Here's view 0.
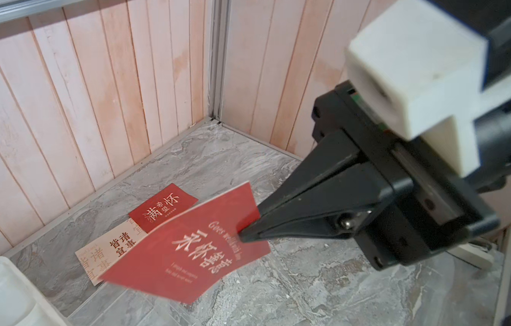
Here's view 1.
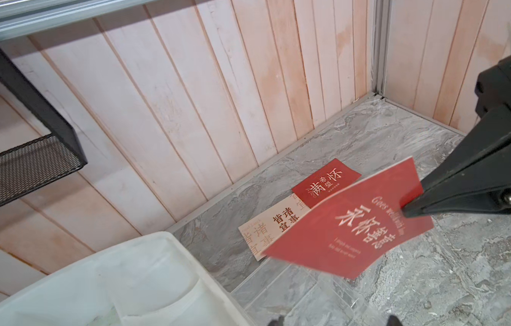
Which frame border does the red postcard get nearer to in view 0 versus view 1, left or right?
Left

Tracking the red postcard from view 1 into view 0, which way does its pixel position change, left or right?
Left

